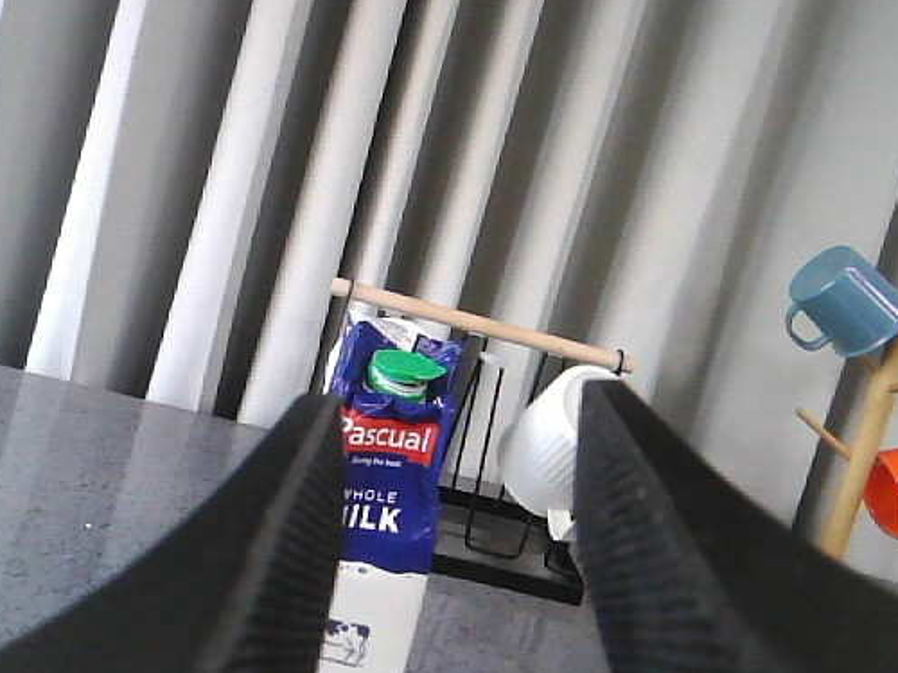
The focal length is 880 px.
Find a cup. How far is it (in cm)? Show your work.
Pixel: (857, 309)
Edge pixels: (796, 272), (882, 344)
Apparent size = sqrt((882 - 796)**2 + (344 - 272)**2) = 112 px
True size ~ 9.3 cm
Distance = focal length * true size / apparent size = 880 * 9.3 / 112 = 73.1 cm
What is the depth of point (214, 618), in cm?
6.8
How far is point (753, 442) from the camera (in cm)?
87.5
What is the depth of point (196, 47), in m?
0.804
